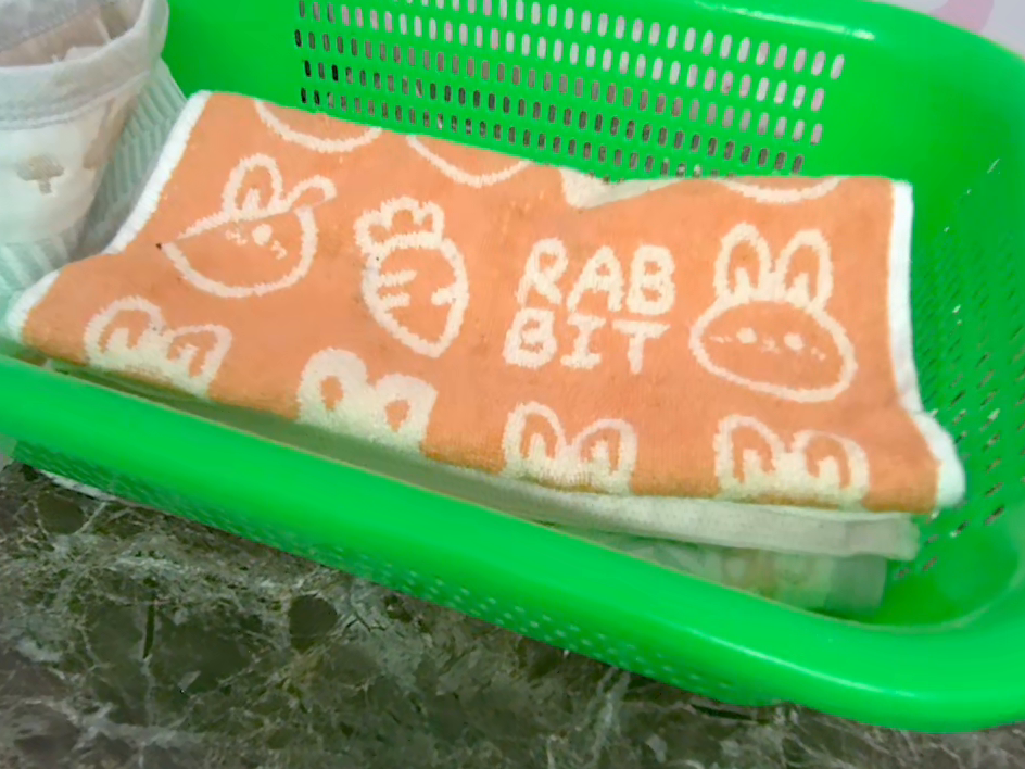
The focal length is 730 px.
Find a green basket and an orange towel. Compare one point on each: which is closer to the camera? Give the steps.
Green basket: at (737, 74), depth ≈ 29.7 cm
Orange towel: at (498, 314), depth ≈ 24.4 cm
Depths: 24.4 < 29.7
Answer: orange towel
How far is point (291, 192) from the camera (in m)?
0.262
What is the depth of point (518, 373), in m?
0.230
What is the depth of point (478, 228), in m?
0.259
